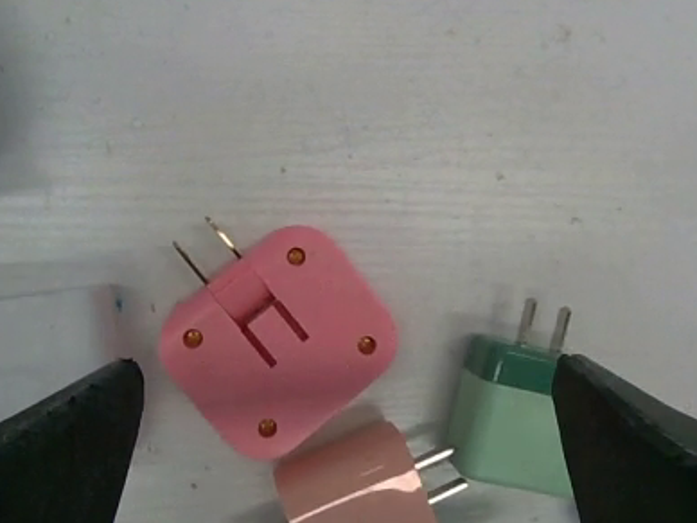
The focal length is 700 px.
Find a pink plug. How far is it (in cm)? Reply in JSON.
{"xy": [288, 335], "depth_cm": 21.7}
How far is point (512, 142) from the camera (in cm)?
24.9
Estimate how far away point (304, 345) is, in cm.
21.8
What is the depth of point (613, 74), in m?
0.257
